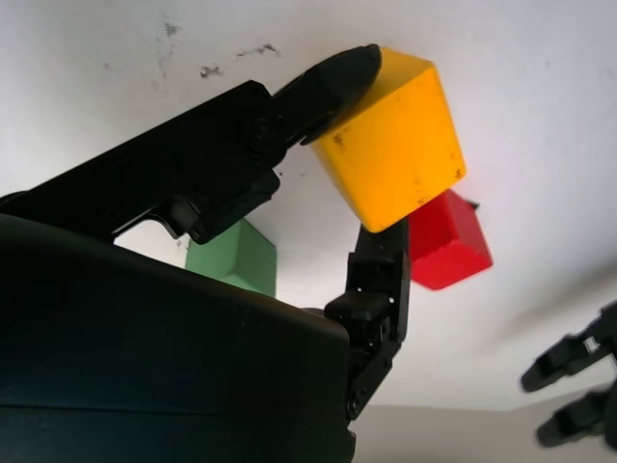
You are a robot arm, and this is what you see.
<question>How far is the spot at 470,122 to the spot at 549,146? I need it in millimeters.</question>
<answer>56 mm</answer>
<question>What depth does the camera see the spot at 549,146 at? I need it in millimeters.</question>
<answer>225 mm</answer>
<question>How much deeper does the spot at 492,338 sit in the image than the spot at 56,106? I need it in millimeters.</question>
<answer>307 mm</answer>
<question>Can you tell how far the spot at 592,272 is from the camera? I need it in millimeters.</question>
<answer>355 mm</answer>
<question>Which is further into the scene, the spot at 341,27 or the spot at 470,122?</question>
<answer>The spot at 470,122</answer>
